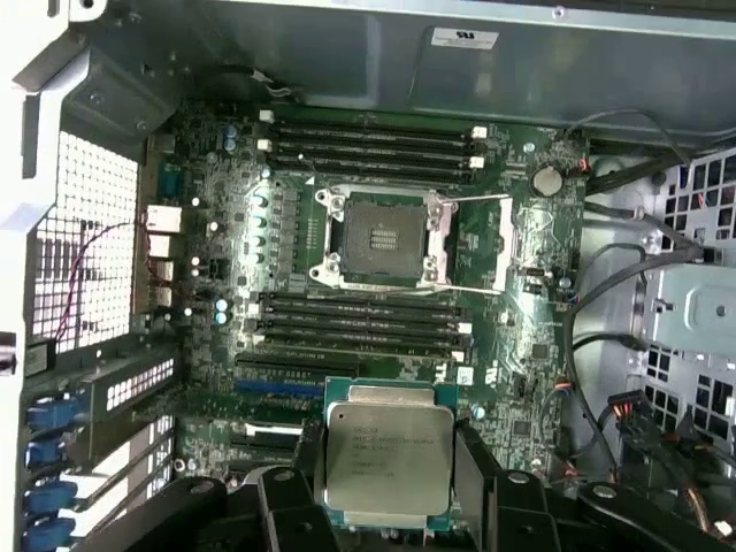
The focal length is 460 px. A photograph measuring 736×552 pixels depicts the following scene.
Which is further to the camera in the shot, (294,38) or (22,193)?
(294,38)

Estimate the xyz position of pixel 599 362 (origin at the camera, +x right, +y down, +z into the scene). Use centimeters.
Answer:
(18.0, 6.0, 34.7)

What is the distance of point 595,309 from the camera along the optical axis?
0.347 meters

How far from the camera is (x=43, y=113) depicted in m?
0.197

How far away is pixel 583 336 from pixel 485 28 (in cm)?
23.8

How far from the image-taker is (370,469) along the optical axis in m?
0.153

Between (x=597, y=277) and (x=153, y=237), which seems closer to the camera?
(x=153, y=237)

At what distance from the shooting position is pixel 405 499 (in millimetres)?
153

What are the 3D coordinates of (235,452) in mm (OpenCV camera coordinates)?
(-98, 126, 340)

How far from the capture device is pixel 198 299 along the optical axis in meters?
0.335

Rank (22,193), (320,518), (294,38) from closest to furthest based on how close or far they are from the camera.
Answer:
1. (320,518)
2. (22,193)
3. (294,38)

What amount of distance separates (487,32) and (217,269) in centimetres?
23.2

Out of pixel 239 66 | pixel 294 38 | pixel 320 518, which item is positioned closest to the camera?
pixel 320 518

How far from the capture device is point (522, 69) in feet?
0.798

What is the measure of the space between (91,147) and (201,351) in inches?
6.20

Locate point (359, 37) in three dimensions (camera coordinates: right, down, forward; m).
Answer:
(-0.003, -0.124, 0.227)

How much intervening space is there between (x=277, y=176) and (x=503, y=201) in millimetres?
160

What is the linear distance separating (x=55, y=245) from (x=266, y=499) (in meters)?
0.197

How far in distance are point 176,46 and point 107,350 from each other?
182 millimetres

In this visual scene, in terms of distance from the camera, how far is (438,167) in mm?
328

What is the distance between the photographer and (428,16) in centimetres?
18.2

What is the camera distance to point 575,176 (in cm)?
32.7

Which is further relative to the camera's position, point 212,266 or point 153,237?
point 212,266
